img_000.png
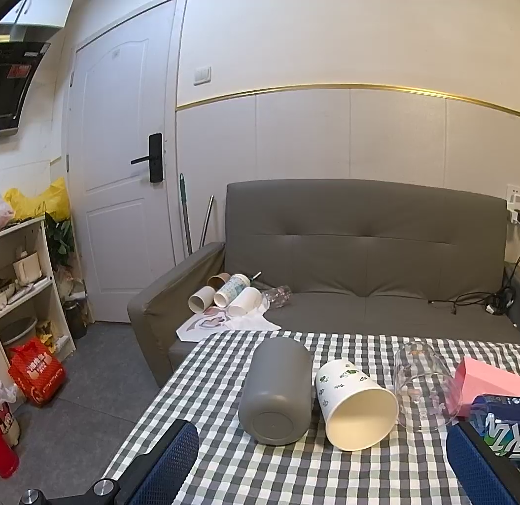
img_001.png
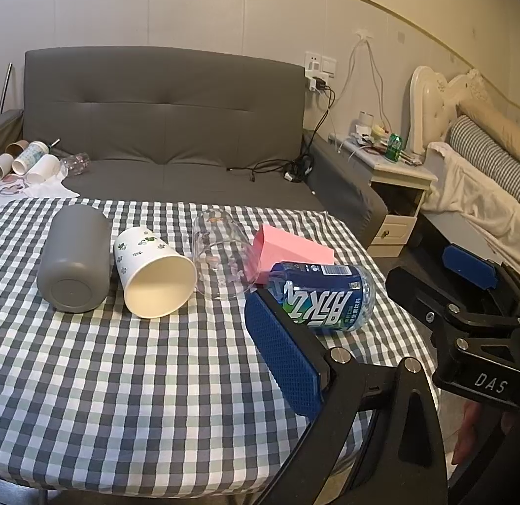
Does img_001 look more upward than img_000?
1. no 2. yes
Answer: 1. no
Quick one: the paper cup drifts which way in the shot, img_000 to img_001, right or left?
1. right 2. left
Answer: 2. left
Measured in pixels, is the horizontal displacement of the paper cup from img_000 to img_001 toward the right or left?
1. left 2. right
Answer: 1. left
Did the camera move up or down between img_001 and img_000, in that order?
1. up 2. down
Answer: 1. up
